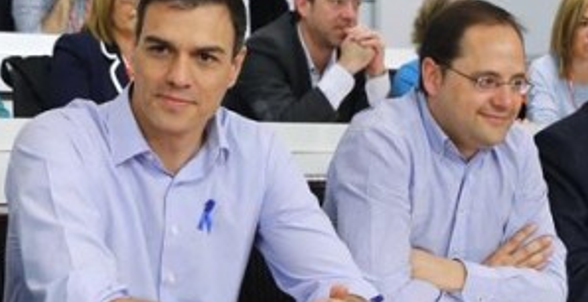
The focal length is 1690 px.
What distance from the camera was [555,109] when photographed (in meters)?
4.11

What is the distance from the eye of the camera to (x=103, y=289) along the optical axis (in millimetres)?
1798

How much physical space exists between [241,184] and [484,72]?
44 centimetres

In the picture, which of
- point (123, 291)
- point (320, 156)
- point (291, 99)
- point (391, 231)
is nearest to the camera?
point (123, 291)

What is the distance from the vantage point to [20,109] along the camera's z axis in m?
3.43

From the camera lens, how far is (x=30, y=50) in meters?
4.75

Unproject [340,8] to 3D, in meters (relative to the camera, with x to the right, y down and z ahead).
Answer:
(0.11, -0.34, 4.04)

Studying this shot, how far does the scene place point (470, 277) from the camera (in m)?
2.18

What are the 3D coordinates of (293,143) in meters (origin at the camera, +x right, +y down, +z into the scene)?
(0.00, -0.01, 2.97)

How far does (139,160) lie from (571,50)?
2355 millimetres

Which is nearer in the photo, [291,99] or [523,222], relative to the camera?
[523,222]

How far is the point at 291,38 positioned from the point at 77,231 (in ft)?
6.91

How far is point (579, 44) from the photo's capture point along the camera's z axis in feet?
13.8

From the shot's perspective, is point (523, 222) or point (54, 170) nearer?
point (54, 170)

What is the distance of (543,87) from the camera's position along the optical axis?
13.6 feet

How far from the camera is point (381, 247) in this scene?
2.20 meters

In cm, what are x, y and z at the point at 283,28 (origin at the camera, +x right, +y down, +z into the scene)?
(-3, -29, 396)

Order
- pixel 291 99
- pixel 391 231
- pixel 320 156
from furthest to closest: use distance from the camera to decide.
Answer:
1. pixel 291 99
2. pixel 320 156
3. pixel 391 231

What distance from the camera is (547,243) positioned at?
232 cm

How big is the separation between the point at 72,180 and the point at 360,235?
18.0 inches

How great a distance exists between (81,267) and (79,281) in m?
0.04

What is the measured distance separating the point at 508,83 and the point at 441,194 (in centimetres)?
18

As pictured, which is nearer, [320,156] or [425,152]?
[425,152]
